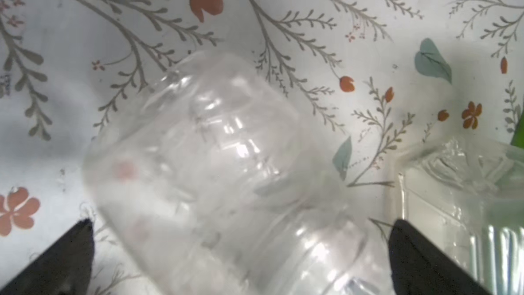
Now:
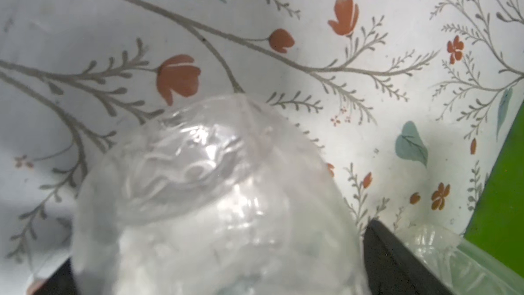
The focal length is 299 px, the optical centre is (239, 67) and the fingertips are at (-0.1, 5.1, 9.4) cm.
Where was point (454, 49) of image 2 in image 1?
out of view
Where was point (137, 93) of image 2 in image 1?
[175, 12]
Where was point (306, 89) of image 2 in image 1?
[318, 7]
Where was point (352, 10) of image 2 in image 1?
out of view
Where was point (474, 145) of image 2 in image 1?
[504, 64]
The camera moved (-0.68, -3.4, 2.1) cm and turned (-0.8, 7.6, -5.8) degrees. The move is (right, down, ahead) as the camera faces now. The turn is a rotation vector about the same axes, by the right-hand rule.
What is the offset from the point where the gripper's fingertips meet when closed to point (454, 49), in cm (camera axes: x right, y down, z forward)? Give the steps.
Match in image 1: out of view, so can't triangulate
Estimated depth ≈ 16.2 cm
Right of the camera = (x − centre x) × depth ÷ focal length = (454 − 239) × 16.2 ÷ 299 = 11.6 cm
Down from the camera = (y − centre y) × depth ÷ focal length = (49 − 67) × 16.2 ÷ 299 = -1.0 cm
Offset = (right, down, depth) − fingertips = (11.6, -1.0, 16.2) − (-0.1, 5.1, 9.4) = (11.7, -6.1, 6.8) cm
Is that point where the fingertips would close? no
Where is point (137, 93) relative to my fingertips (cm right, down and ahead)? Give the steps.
Match in image 1: (175, 12)
Lens distortion: small
Corrected for the turn = (175, 12) rotated by (0.8, -7.6, 5.8) degrees = (138, -3)
Disparity in y = -3 − 93 = -96 px
Pixels from centre = -3 − 67 = -70 px
Depth = (focal length × move down − pixels from centre × move ahead) ÷ disparity = (299 × (-3.4) − (-70) × 2.1) ÷ (-96) = (-1016.6 − (-147)) ÷ (-96) = -869.6 ÷ (-96) = 9.1 cm
Right of the camera = (x − centre x) × depth ÷ focal length = (137 − 239) × 9.1 ÷ 299 = -3.1 cm
Down from the camera = (y − centre y) × depth ÷ focal length = (93 − 67) × 9.1 ÷ 299 = 0.8 cm
Offset = (right, down, depth) − fingertips = (-3.1, 0.8, 9.1) − (-0.1, 5.1, 9.4) = (-3.0, -4.3, -0.3) cm
Is that point where the fingertips would close? no
